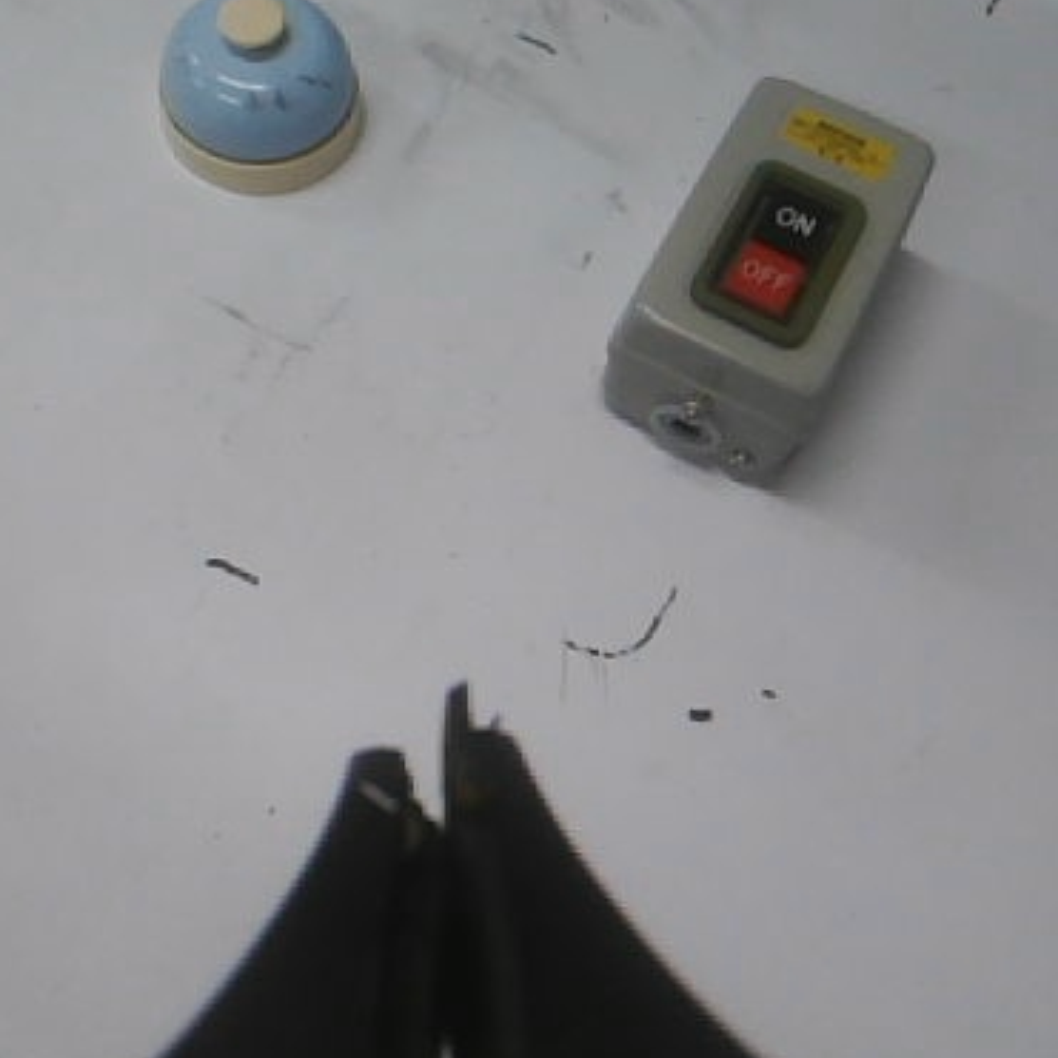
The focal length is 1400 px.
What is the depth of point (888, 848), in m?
0.357
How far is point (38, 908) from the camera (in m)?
0.337
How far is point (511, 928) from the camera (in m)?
0.084
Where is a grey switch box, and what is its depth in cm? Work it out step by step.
Position in the image: (742, 317)
Endpoints: (679, 451), (844, 103)
Size in pixels = √((844 - 679)² + (451 - 103)²) = 385 px
Actual size ≈ 10.8 cm
Distance = focal length × actual size / size in pixels = 1400 × 10.8 / 385 = 39.3 cm
